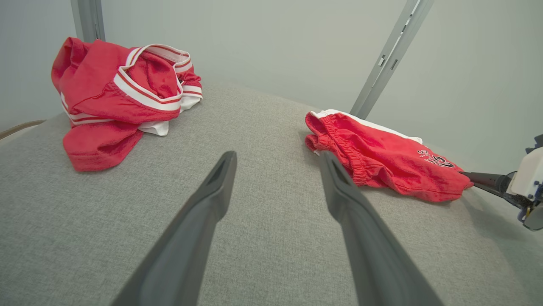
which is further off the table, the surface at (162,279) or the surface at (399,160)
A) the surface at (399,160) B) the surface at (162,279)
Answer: B
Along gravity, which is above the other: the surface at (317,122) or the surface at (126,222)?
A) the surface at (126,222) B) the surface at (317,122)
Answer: B
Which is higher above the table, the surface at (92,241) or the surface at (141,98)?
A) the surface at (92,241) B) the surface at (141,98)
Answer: B
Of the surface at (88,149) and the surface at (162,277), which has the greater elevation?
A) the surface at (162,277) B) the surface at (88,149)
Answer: A
